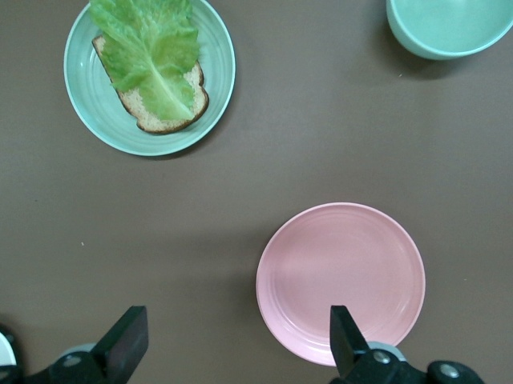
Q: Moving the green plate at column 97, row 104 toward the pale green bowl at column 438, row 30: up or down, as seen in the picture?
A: Up.
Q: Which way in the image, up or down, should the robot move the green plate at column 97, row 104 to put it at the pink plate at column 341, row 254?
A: Down.
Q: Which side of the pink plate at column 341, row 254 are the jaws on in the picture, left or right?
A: Left.
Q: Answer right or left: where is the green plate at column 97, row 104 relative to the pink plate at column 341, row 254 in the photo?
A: Left.
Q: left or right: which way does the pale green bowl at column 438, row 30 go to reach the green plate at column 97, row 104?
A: Left.
